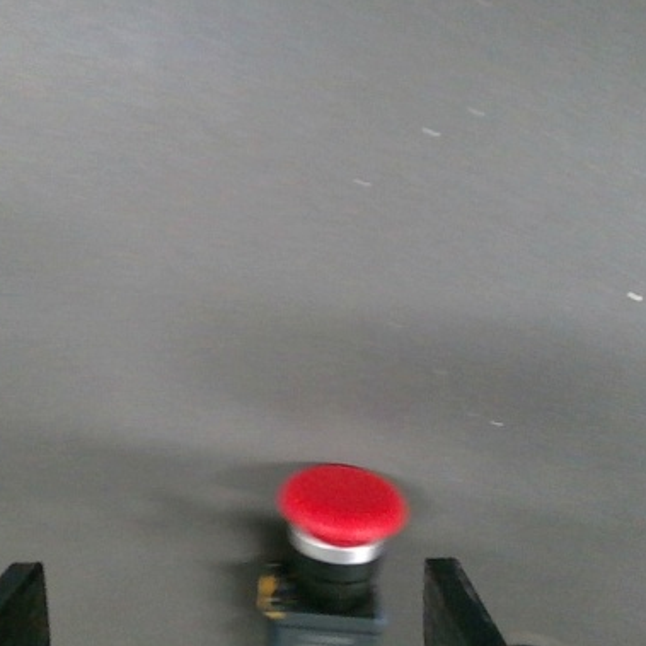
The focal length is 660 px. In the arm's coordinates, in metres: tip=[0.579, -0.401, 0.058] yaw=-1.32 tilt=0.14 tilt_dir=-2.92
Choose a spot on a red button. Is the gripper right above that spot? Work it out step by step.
Red button: at (345, 505)
Spot straight below the gripper: (250, 494)
Error right in the picture ≈ 0.031 m
Error up in the picture ≈ 0.007 m
Picture right, in the arm's axes = (cos(yaw), sin(yaw)) = (cos(-1.32), sin(-1.32)) = (0.248, -0.969)
Picture up, in the arm's axes = (-sin(yaw), cos(yaw)) = (0.969, 0.248)
Move = error right × picture right + error up × picture up = 0.031 × (0.248, -0.969) + 0.007 × (0.969, 0.248) = (0.014, -0.028) m
Goal = tip + move = (0.579, -0.401) + (0.014, -0.028) = (0.593, -0.429) m
Distance to move = √(0.014² + (-0.028)²) = 0.031 m
Lined up (within 0.02 m)? 0.031 ≥ 0.02, so no
